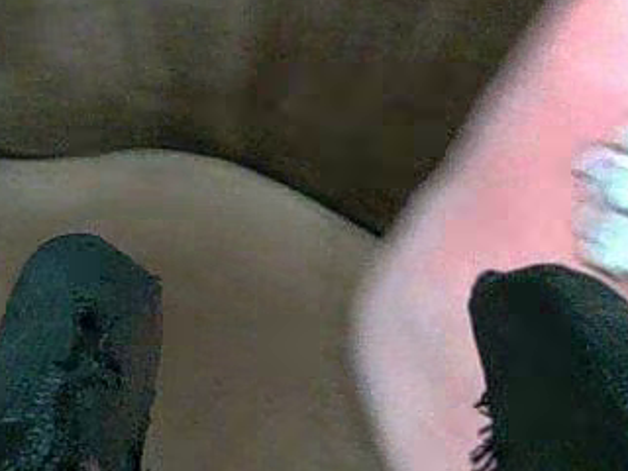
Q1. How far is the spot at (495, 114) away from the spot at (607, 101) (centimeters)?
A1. 10.7 cm.

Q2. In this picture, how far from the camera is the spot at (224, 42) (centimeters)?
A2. 76.5 cm.

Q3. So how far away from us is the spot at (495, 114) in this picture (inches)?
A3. 20.2 in.

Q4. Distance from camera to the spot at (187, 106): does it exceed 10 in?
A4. Yes.

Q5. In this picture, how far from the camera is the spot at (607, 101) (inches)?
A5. 16.2 in.

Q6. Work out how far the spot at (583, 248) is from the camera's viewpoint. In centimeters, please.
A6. 39.8 cm.

